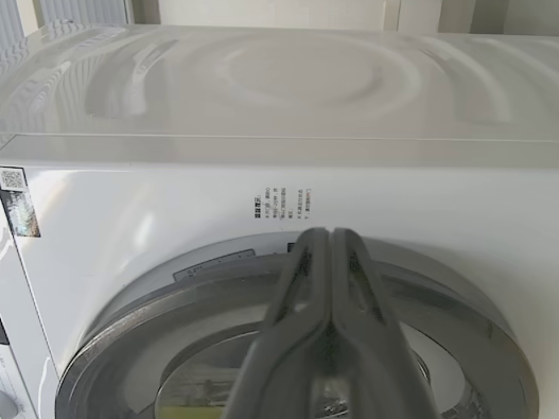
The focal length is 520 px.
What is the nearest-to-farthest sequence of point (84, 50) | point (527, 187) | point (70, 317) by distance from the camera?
point (527, 187)
point (70, 317)
point (84, 50)

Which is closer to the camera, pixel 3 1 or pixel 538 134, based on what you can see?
pixel 538 134

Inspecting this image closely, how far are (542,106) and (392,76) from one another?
0.481 ft

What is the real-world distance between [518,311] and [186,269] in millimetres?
284

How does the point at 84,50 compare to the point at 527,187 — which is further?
the point at 84,50

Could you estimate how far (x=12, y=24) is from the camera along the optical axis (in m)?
1.049

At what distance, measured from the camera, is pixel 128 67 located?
1.795ft

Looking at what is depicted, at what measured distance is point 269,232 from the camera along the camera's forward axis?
40.7cm

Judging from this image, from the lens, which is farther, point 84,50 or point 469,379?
point 84,50

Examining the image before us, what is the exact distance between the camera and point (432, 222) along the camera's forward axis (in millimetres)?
396

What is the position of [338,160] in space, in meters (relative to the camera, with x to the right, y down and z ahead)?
(0.045, -0.036, 0.380)

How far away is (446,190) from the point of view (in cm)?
37.9

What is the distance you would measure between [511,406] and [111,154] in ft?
1.268

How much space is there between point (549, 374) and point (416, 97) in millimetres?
295

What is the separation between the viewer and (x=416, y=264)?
393mm

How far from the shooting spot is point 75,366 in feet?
1.436

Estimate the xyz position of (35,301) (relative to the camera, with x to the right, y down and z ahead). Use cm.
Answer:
(-20.7, 7.8, 46.5)

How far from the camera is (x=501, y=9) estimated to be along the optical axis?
2.982ft

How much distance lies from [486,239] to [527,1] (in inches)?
25.05

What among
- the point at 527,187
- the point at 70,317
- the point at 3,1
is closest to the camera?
the point at 527,187

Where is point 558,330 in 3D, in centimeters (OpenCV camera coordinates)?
(25.1, 10.9, 45.8)

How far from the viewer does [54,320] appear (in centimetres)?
47.5

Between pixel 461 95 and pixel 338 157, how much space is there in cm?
17.6
